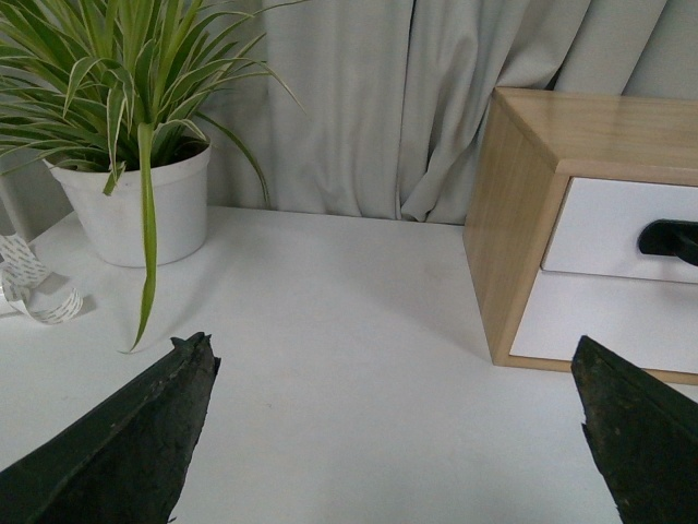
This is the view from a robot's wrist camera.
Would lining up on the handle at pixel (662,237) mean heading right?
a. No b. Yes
b.

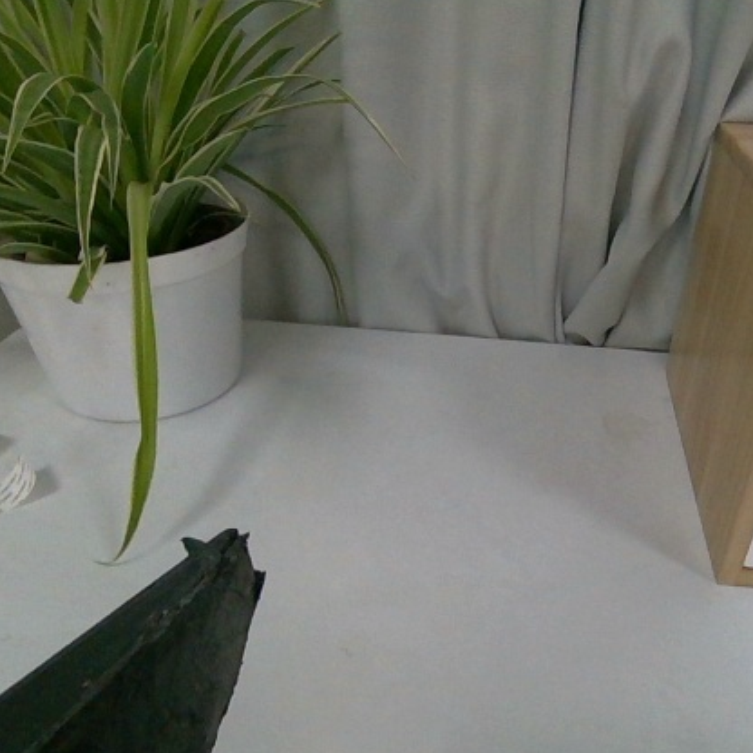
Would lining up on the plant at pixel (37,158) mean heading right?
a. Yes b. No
b.

